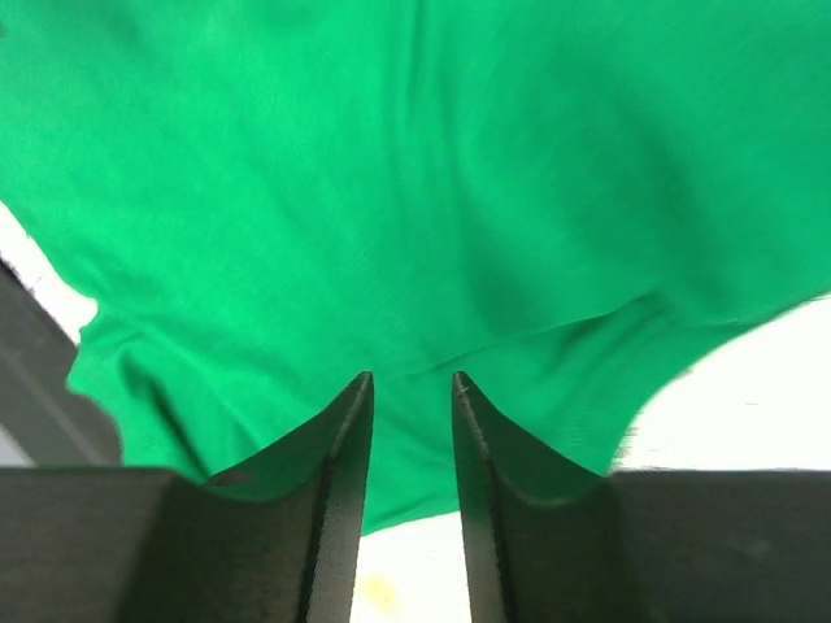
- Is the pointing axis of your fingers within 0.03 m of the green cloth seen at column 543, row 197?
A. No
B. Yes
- A
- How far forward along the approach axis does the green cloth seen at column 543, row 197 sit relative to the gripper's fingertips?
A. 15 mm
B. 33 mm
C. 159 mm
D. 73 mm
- D
